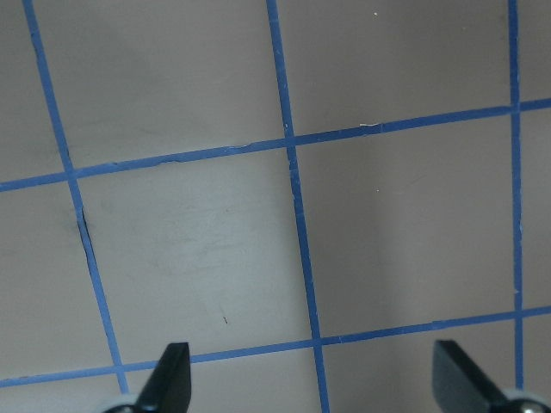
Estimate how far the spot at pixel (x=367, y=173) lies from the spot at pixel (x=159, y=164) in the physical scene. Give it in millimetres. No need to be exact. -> The real-world distance between the spot at pixel (x=159, y=164) and the spot at pixel (x=367, y=173) is approximately 225 millimetres.
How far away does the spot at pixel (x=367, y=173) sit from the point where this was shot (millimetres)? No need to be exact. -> The distance between the camera and the spot at pixel (x=367, y=173) comes out to 433 millimetres.
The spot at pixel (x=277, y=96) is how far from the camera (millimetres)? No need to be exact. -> The spot at pixel (x=277, y=96) has a depth from the camera of 416 millimetres.
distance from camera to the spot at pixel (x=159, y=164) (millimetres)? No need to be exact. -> The spot at pixel (x=159, y=164) lies at roughly 430 millimetres from the camera.
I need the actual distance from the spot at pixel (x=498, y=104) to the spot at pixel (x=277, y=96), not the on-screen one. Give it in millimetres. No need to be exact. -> The distance separating the spot at pixel (x=498, y=104) and the spot at pixel (x=277, y=96) is roughly 233 millimetres.
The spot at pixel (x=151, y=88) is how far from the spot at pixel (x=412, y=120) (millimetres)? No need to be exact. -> Straight-line distance, the spot at pixel (x=412, y=120) to the spot at pixel (x=151, y=88): 277 millimetres.
